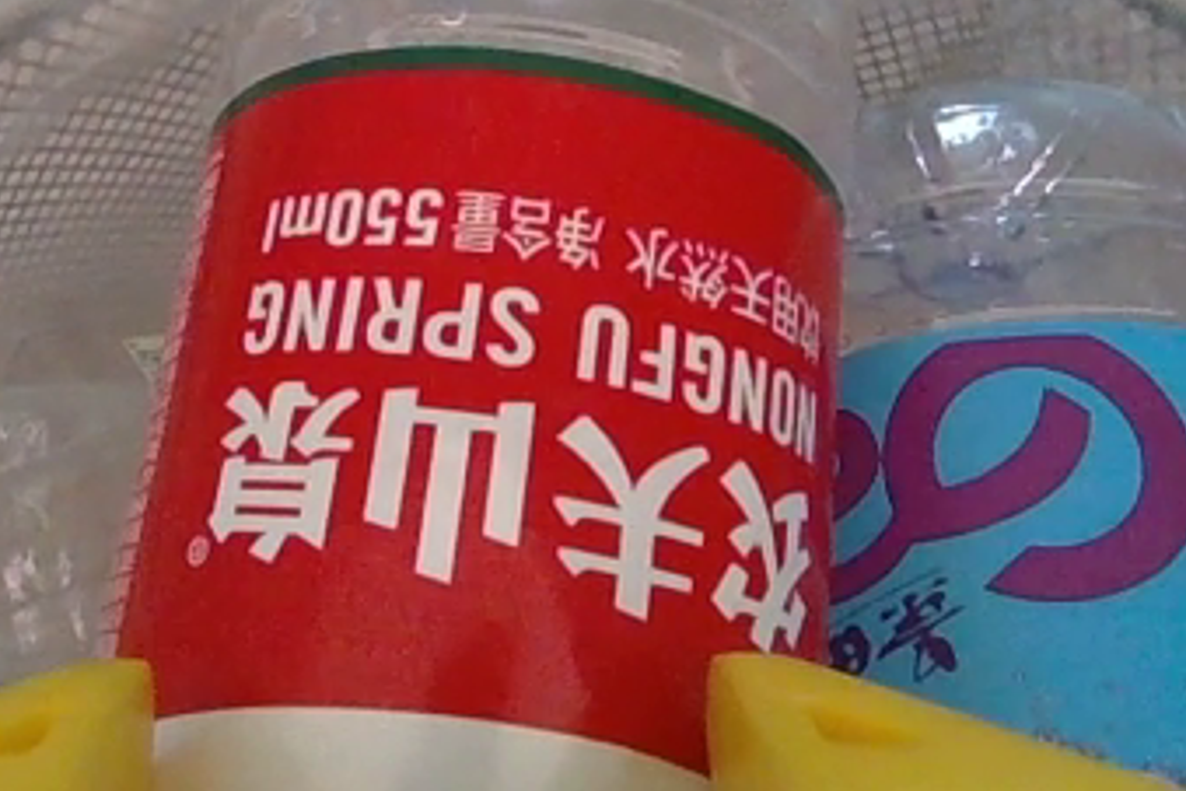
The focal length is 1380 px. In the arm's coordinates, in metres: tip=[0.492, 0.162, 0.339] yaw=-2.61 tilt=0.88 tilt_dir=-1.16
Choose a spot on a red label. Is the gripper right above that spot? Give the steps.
Red label: at (509, 425)
Spot straight below the gripper: (429, 733)
Gap right in the picture ~ 0.004 m
Gap up in the picture ~ 0.019 m
Picture right, in the arm's axes = (cos(yaw), sin(yaw)) = (cos(-2.61), sin(-2.61)) = (-0.862, -0.507)
Picture up, in the arm's axes = (-sin(yaw), cos(yaw)) = (0.507, -0.862)
Move = gap right * picture right + gap up * picture up = 0.004 * (-0.862, -0.507) + 0.019 * (0.507, -0.862) = (0.006, -0.018) m
New position = tip + move = (0.492, 0.162) + (0.006, -0.018) = (0.498, 0.144) m
Length of the move = sqrt(0.006**2 + (-0.018)**2) = 0.019 m
Lined up (within 0.02 m)? 0.019 < 0.02, so yes
